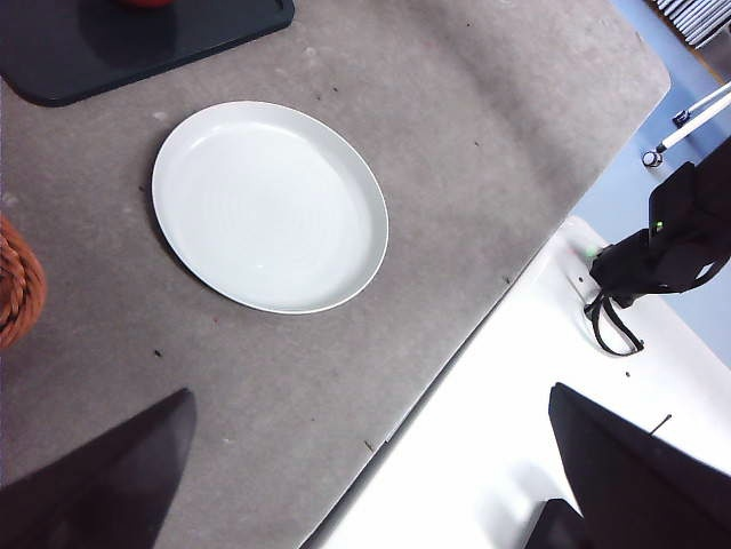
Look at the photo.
From the viewpoint of this photo, point [175, 309] is 35.6 centimetres away.
Of the plate at pixel [268, 205] and point [142, 310], nearest the camera position is point [142, 310].
The direct distance between the plate at pixel [268, 205] and point [492, 373] works out to 24.1 centimetres.
Along the optical axis, point [363, 153] lies beyond point [271, 469] by 14.8 centimetres.
Point [665, 260] has a depth from the camera of 48.5 centimetres.
As far as I can tell, point [480, 127] is 58.5 centimetres from the camera.
The camera is separated from point [492, 373] by 45.8 centimetres.
From point [480, 127] to point [142, 310] it is 41.0 centimetres.
